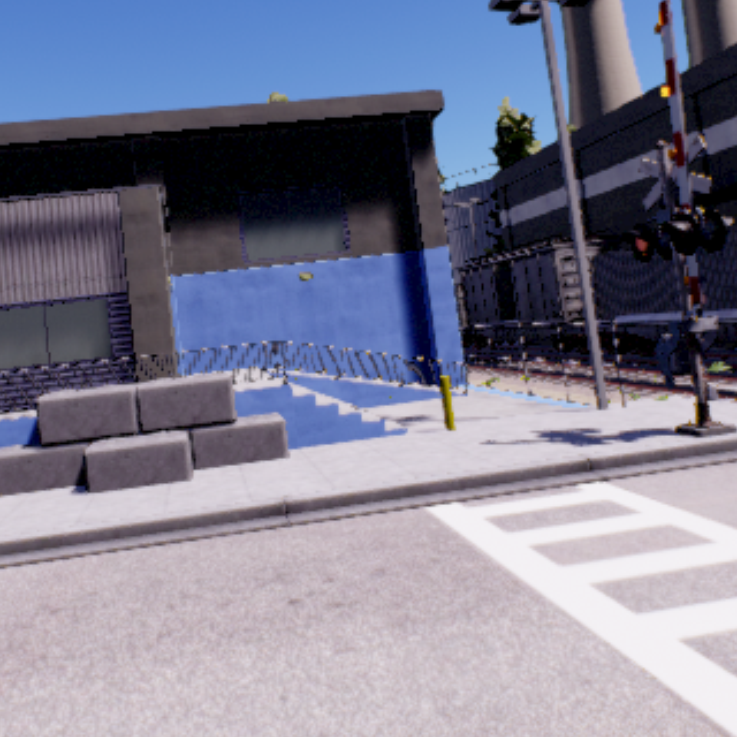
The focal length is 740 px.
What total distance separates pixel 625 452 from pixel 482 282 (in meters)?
27.7

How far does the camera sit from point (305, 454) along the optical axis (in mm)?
15688

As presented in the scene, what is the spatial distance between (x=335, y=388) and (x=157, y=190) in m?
8.91

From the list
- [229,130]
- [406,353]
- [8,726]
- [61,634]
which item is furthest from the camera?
[406,353]

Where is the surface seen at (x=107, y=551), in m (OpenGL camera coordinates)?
(-3.83, -2.59, -10.70)

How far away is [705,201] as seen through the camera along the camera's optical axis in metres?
28.4

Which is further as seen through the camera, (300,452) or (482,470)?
(300,452)

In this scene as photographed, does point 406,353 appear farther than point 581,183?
No

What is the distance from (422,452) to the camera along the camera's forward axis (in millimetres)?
14749

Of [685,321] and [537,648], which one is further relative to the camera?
[685,321]

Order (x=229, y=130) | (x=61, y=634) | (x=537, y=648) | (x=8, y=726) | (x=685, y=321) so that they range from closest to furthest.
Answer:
(x=8, y=726) → (x=537, y=648) → (x=61, y=634) → (x=685, y=321) → (x=229, y=130)

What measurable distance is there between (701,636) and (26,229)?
612 inches

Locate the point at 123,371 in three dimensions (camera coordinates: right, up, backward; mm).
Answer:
(-5927, -30, -17213)

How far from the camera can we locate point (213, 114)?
24.4 m

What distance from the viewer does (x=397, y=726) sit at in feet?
19.0

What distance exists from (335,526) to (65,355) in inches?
366

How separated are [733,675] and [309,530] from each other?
5947 mm

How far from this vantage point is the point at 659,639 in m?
6.92

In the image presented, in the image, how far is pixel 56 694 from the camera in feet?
21.5

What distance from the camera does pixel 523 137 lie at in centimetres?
4988

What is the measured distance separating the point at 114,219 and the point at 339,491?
30.7 feet

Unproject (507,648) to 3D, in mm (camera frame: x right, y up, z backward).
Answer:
(1129, -2329, -6920)

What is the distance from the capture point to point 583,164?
38.2 metres
